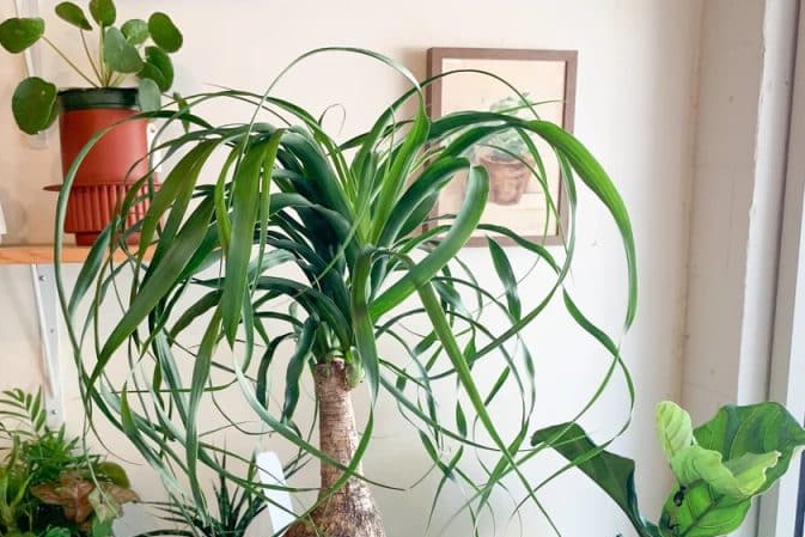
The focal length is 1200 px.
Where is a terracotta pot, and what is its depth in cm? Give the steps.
Location: (102, 157)
Opposite edges: (92, 243), (105, 87)
Size in pixels = √((105 - 92)² + (243 - 87)²) = 157 px
Actual size ≈ 20.5 cm
Distance = focal length · actual size / size in pixels = 1200 · 20.5 / 157 = 156.7 cm
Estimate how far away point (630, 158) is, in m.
1.888
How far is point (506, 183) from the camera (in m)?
1.831
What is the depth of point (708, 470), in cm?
156.2
